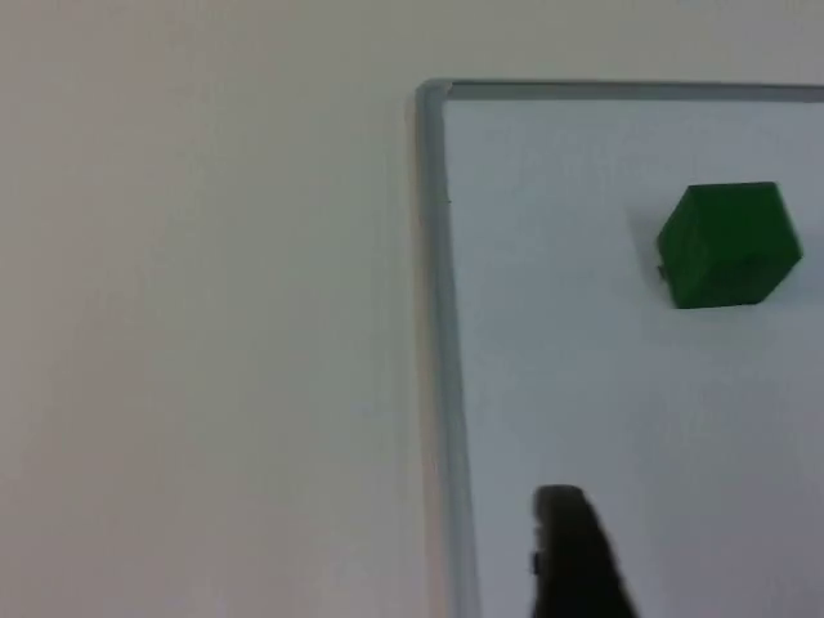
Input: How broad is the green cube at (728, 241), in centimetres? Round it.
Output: Just about 7 cm.
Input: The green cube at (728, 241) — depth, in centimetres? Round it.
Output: 40 cm from the camera.
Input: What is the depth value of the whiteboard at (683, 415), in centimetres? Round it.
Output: Estimated at 41 cm.
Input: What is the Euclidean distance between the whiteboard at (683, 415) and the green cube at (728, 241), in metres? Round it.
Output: I get 0.09 m.
